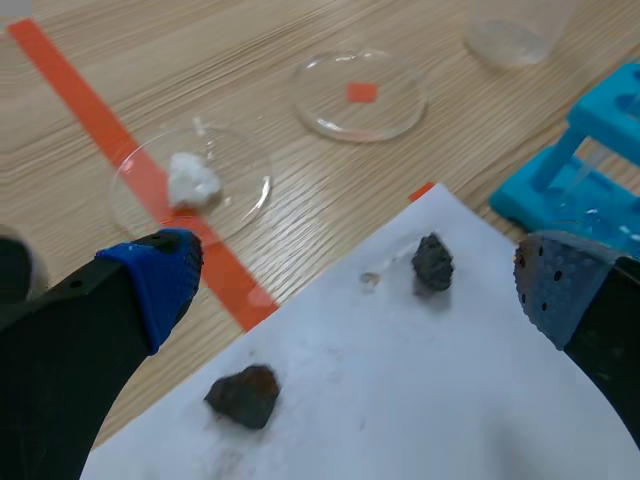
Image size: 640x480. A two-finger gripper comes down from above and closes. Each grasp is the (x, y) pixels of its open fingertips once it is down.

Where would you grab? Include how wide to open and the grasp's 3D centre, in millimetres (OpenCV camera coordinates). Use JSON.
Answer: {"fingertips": [[390, 282], [461, 260]], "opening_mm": 39, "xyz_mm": [51, 12, 194]}

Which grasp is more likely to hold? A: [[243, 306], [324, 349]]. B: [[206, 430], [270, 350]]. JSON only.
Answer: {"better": "B", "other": "misses"}

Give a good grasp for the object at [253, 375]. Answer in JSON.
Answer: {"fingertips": [[194, 439], [294, 356]]}

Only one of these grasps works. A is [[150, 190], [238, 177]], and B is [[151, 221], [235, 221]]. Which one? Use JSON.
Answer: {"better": "A", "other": "misses"}

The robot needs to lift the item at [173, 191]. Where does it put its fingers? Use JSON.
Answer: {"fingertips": [[152, 188], [239, 180]]}

